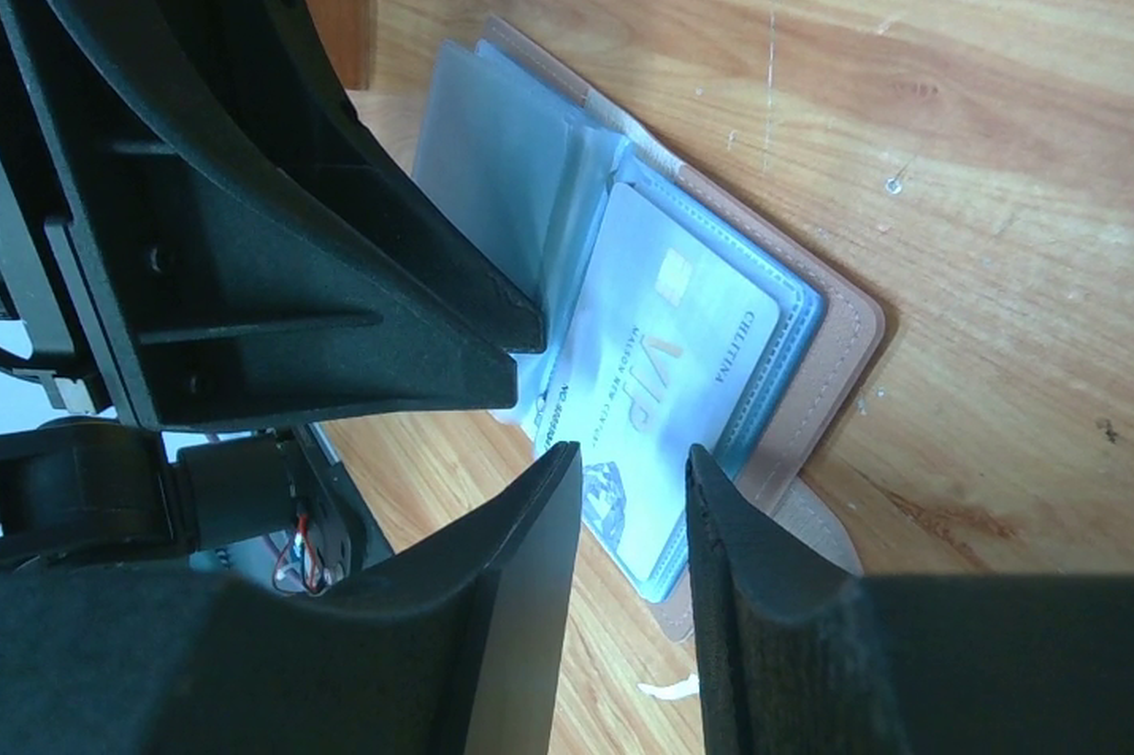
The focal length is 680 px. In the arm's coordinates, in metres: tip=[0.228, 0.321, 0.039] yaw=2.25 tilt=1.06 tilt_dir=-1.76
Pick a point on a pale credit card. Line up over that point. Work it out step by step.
Pale credit card: at (673, 325)
Spot straight below the gripper: (672, 450)
Offset right in the picture ~ 0.001 m
Offset up in the picture ~ 0.029 m
Picture right, in the arm's axes = (cos(yaw), sin(yaw)) = (cos(2.25), sin(2.25)) = (-0.628, 0.778)
Picture up, in the arm's axes = (-sin(yaw), cos(yaw)) = (-0.778, -0.628)
Move = offset right * picture right + offset up * picture up = 0.001 * (-0.628, 0.778) + 0.029 * (-0.778, -0.628) = (-0.023, -0.017) m
Target = tip + move = (0.228, 0.321) + (-0.023, -0.017) = (0.205, 0.304) m
Length of the move = sqrt((-0.023)**2 + (-0.017)**2) = 0.029 m
Lined up already (within 0.02 m)? 0.029 >= 0.02, so no
